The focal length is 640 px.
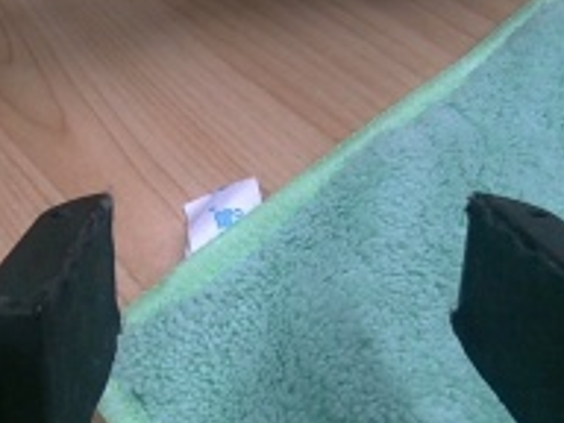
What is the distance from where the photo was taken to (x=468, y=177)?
0.171 m

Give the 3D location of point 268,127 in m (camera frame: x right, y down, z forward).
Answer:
(-0.004, -0.024, 0.182)

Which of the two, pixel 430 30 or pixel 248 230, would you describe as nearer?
pixel 248 230

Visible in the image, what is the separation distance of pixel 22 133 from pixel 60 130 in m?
0.011

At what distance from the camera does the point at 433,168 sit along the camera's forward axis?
0.568ft

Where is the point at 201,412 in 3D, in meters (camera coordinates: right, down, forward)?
(-0.017, 0.042, 0.133)

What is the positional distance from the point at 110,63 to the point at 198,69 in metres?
0.029

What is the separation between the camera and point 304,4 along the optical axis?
216 millimetres

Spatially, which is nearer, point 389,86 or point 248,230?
point 248,230

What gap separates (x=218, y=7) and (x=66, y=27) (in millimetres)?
52

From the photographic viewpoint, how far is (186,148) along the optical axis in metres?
0.177

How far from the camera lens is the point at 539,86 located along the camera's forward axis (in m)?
0.192

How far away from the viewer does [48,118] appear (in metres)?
0.185

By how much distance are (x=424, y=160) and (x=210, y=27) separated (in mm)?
85

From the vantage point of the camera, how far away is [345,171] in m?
0.173

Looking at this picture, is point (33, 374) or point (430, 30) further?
point (430, 30)

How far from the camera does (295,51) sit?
0.663 feet

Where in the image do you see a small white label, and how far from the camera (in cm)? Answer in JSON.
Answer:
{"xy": [221, 212], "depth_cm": 16.4}
